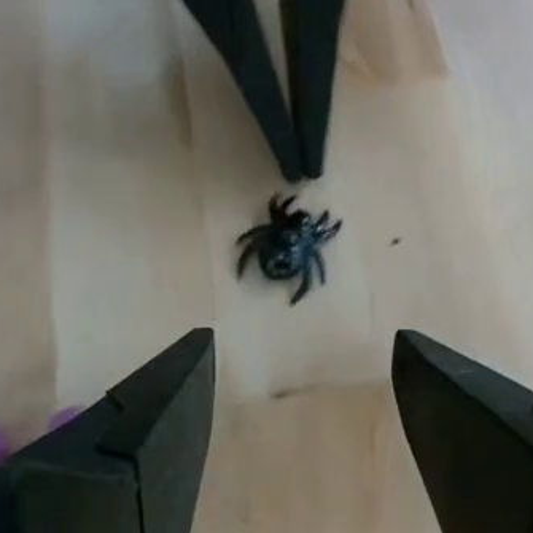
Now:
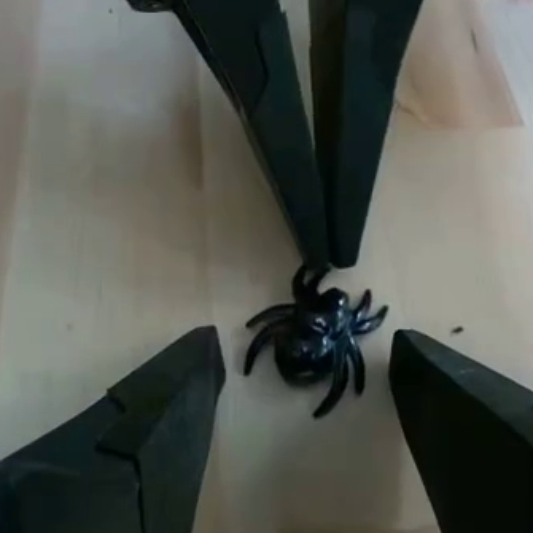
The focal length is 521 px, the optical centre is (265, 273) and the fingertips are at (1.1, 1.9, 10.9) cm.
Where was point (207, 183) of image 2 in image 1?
[195, 133]
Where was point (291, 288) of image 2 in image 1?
[268, 212]
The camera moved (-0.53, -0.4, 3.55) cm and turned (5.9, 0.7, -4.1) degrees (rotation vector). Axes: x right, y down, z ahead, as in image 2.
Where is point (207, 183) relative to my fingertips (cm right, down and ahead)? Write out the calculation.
Match in image 1: (195, 133)
Lens distortion: small
Without the rotation = (195, 133) rotated by (-5.9, -0.7, 4.1) degrees = (198, 184)
Disparity in x = 198 - 207 = -9 px, too small to triangulate
Depth by eye ≈ 11.2 cm
Right of the camera = (x - centre x) * depth / focal length = (207 - 265) * 11.2 / 521 = -1.2 cm
Down from the camera = (y - centre y) * depth / focal length = (183 - 273) * 11.2 / 521 = -1.9 cm
From the fingertips = (right, down, depth) - fingertips = (-1.2, -1.9, 11.2) - (1.1, 1.9, 10.9) = (-2.3, -3.8, 0.3) cm
Between the fingers? no
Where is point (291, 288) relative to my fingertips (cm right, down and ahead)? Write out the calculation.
Match in image 1: (268, 212)
Lens distortion: small
Without the rotation = (268, 212) rotated by (-5.9, -0.7, 4.1) degrees = (264, 266)
Disparity in x = 264 - 291 = -27 px
Pixels from centre = 264 - 265 = -1 px
Depth = (focal length * move right - pixels from centre * move ahead) / disparity = (521 * (-0.53) - (-1) * 3.55) / (-27) = (-276.13 - (-3.55)) / (-27) = -272.58 / (-27) = 10.1 cm
Right of the camera = (x - centre x) * depth / focal length = (291 - 265) * 10.1 / 521 = 0.5 cm
Down from the camera = (y - centre y) * depth / focal length = (288 - 273) * 10.1 / 521 = 0.3 cm
From the fingertips = (right, down, depth) - fingertips = (0.5, 0.3, 10.1) - (1.1, 1.9, 10.9) = (-0.6, -1.6, -0.8) cm
Between the fingers? maybe
